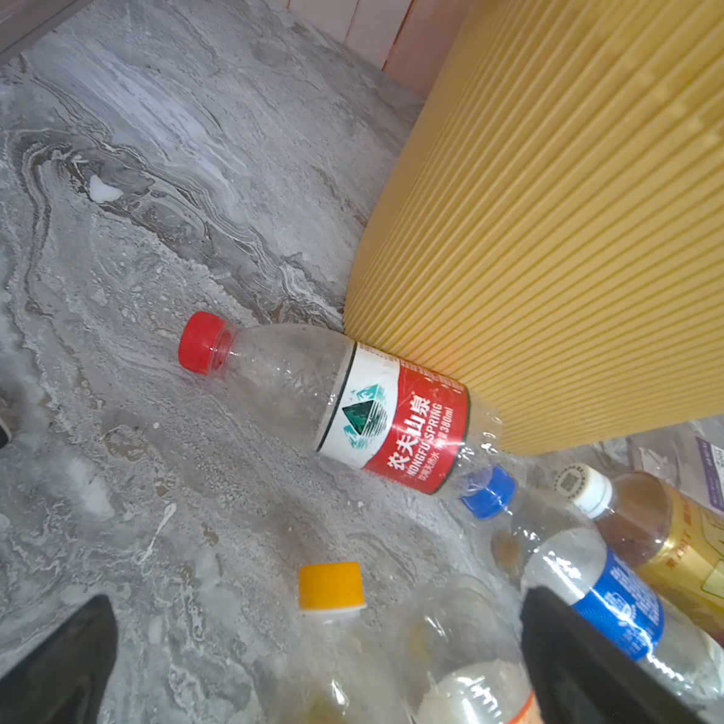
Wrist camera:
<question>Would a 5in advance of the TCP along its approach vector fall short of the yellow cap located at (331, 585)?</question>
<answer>No.</answer>
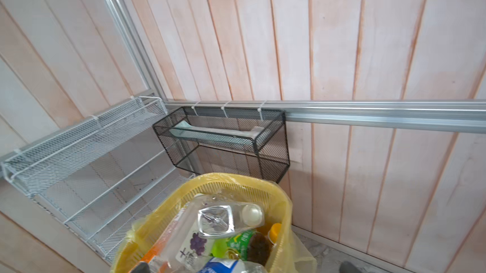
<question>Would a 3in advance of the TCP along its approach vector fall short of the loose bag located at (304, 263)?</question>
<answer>Yes.</answer>
